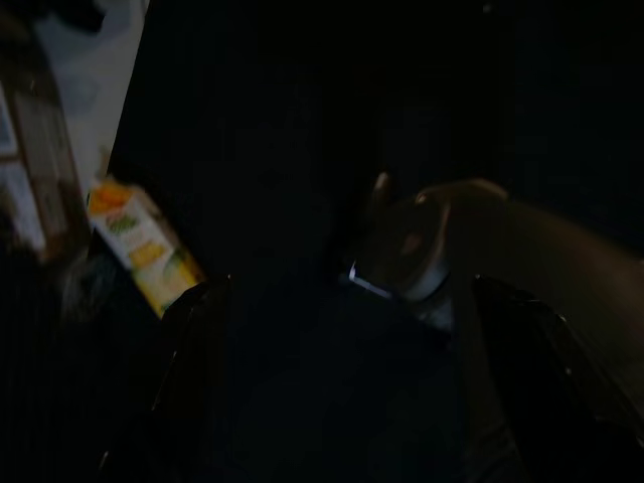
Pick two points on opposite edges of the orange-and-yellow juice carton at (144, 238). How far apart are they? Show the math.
Actual size ≈ 7.5 cm
Opposite edges: (118, 257), (166, 224)
Size in the image = √((166 - 118)² + (257 - 224)²) = 58 px
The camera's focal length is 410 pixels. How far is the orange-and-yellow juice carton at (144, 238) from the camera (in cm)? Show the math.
Distance = focal length × actual size / size in the image = 410 × 7.5 / 58 = 53.0 cm
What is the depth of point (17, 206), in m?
0.45
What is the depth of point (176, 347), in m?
0.07
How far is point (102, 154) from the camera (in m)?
0.56
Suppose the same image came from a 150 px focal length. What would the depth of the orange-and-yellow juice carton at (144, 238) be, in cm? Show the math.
Distance = focal length × actual size / size in the image = 150 × 7.5 / 58 = 19.4 cm
